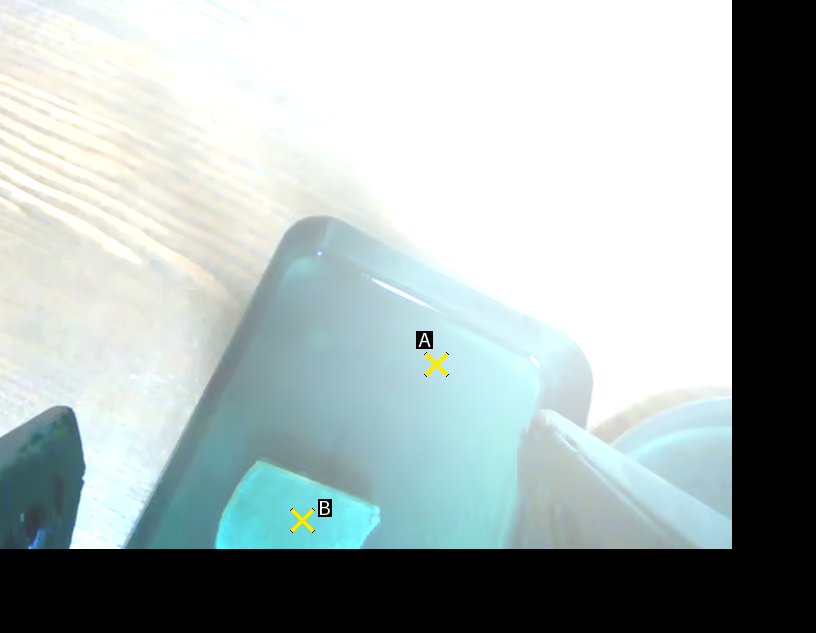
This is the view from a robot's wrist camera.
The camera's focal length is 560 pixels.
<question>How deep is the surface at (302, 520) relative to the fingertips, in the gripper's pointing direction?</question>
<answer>100 mm</answer>
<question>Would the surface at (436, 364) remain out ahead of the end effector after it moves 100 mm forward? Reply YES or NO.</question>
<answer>YES</answer>
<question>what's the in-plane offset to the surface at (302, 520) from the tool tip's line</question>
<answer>right 1 mm / down 153 mm</answer>
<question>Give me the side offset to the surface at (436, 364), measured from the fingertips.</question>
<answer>right 78 mm</answer>
